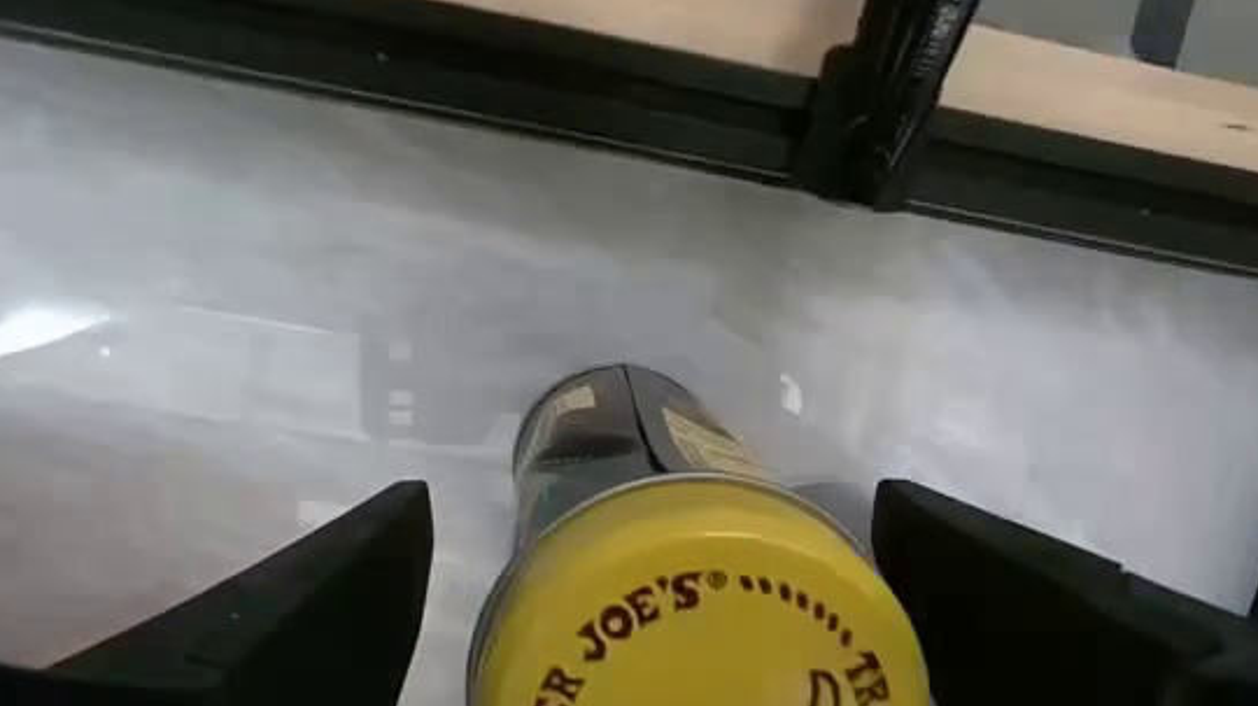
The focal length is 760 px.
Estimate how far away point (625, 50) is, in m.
0.154
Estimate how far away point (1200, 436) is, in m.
0.190
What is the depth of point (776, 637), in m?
0.074
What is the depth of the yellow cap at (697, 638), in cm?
7.7
